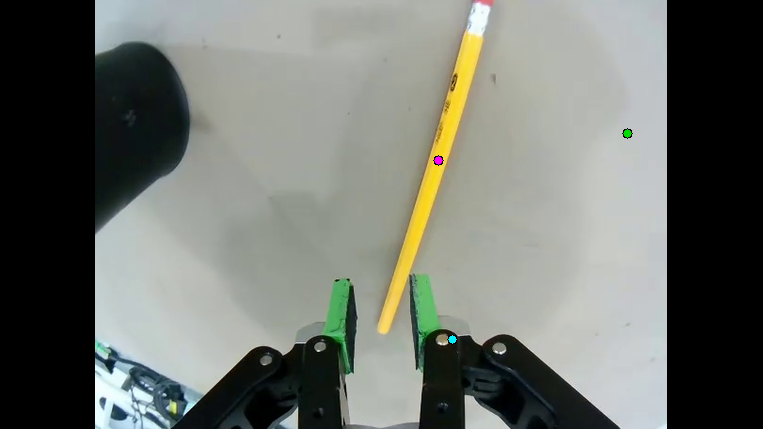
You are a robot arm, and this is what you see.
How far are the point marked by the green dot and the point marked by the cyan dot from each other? The straight-line distance between the point marked by the green dot and the point marked by the cyan dot is 121 millimetres.
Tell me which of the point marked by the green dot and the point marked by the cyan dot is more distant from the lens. Between the point marked by the green dot and the point marked by the cyan dot, the more distant from the lens is the point marked by the green dot.
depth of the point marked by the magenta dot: The photo places the point marked by the magenta dot at a depth of 139 millimetres.
